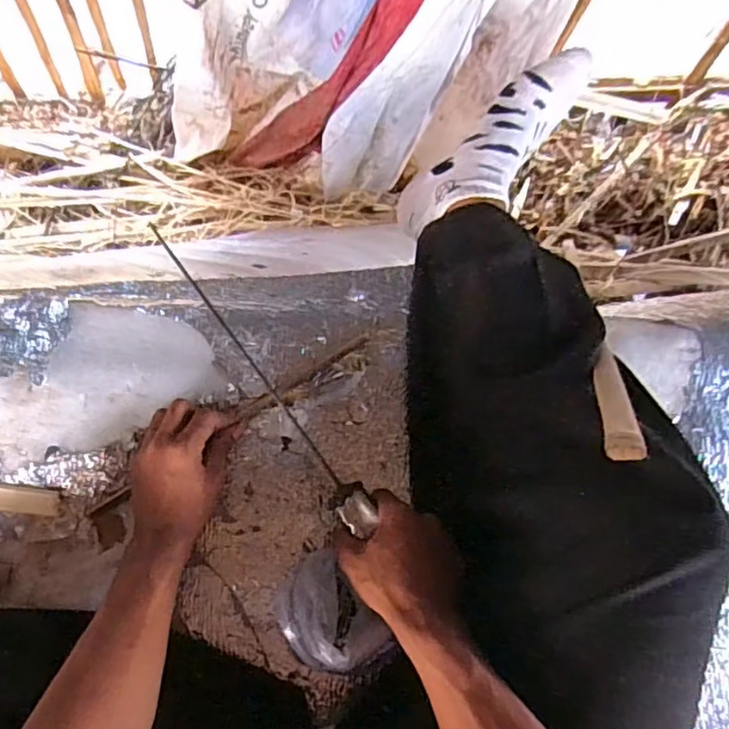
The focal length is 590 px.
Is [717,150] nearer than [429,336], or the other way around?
[429,336]

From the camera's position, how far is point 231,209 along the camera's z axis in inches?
44.63

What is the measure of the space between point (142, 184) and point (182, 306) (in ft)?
2.350

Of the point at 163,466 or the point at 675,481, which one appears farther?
the point at 163,466

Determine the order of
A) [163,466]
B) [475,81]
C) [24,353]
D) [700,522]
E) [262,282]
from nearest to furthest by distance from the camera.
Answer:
[700,522]
[163,466]
[24,353]
[262,282]
[475,81]

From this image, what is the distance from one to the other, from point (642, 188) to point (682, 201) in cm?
7.1

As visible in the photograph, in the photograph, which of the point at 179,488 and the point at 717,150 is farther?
the point at 717,150

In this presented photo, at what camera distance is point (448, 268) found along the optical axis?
598 mm

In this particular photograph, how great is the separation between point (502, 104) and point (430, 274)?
208 millimetres

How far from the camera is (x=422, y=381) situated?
1.817 feet

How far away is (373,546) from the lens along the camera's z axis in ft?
1.461

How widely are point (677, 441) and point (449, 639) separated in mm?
205

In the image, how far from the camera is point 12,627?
395 millimetres

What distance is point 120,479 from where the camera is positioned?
1.624 feet

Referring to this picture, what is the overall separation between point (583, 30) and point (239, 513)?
3.945 ft

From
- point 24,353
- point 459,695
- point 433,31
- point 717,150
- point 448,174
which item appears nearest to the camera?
point 459,695

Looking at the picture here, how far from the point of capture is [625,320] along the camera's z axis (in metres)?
0.645

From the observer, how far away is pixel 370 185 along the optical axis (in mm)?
1129

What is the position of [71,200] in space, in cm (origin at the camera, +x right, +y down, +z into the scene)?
(-60.3, -32.5, 118.5)

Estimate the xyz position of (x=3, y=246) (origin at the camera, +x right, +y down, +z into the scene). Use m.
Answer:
(-0.742, -0.237, 1.158)

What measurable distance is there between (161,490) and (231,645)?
0.150m

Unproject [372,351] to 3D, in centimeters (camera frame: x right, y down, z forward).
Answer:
(0.2, -0.7, 56.6)

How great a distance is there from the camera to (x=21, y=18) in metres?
1.106
